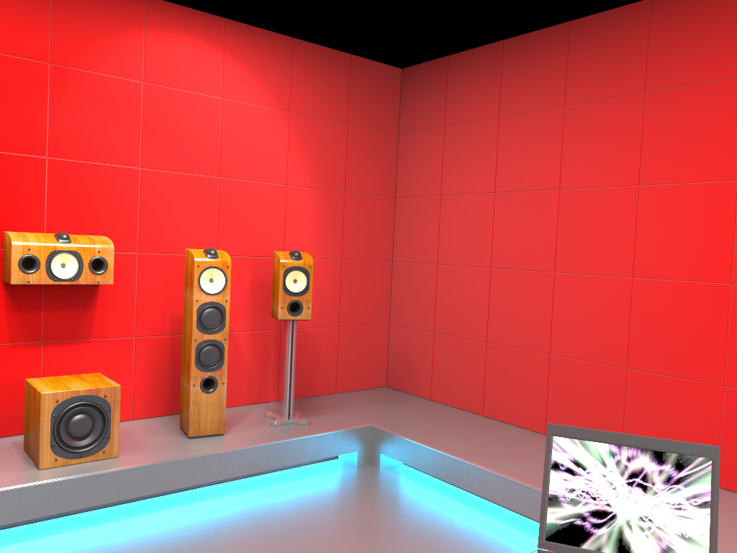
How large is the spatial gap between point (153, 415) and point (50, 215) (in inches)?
52.0

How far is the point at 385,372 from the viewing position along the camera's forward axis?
199 inches

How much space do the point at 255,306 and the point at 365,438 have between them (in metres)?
1.15

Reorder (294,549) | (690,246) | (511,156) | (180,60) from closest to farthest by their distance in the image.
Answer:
(294,549), (690,246), (180,60), (511,156)

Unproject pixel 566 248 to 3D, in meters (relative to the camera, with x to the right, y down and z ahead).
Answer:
(1.18, -0.17, 3.81)

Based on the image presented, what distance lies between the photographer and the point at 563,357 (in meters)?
3.82

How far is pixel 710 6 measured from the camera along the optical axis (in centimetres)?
318

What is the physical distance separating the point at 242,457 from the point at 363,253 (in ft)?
6.35

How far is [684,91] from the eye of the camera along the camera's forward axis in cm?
328

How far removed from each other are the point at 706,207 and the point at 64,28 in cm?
349

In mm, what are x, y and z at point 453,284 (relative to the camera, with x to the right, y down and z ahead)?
(604, 59, 4518)

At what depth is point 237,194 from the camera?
164 inches

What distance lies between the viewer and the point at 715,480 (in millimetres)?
1274

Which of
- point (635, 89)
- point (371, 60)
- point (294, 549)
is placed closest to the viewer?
point (294, 549)

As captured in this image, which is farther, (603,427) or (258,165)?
(258,165)

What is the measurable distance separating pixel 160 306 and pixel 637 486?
3.15 meters

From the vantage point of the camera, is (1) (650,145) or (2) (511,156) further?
(2) (511,156)

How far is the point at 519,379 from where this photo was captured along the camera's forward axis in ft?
13.3

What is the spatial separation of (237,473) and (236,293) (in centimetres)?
125

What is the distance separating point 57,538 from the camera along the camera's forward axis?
9.26ft

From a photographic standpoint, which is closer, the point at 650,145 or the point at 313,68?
the point at 650,145

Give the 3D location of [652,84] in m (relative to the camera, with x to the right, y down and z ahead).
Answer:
(1.51, -1.02, 3.41)

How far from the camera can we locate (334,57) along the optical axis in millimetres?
4562
